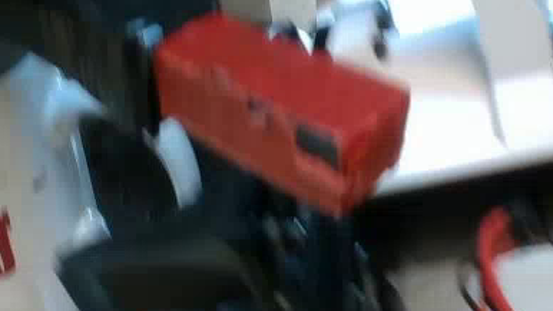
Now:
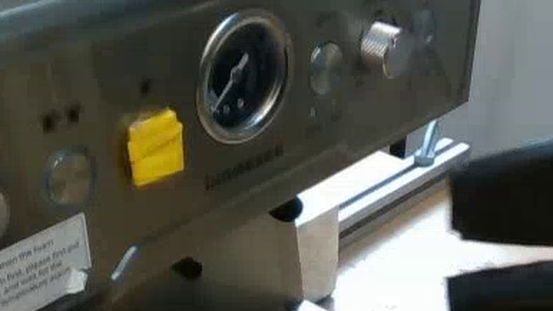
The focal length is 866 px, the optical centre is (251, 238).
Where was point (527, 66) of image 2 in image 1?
out of view
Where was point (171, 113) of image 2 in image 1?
out of view
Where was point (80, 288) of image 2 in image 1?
out of view
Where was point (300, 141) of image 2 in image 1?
out of view
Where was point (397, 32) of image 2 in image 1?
out of view
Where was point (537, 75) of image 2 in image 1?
out of view
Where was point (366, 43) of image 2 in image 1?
out of view
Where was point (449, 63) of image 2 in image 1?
out of view
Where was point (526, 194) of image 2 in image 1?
out of view
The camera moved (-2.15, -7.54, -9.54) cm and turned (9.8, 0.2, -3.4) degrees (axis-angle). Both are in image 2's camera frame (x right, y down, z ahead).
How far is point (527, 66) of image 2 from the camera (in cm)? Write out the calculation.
Same point in image 1: out of view, so can't triangulate
Estimated depth ~ 137.8 cm
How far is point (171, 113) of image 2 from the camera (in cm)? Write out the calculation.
Same point in image 1: out of view, so can't triangulate
Estimated depth ~ 26.4 cm
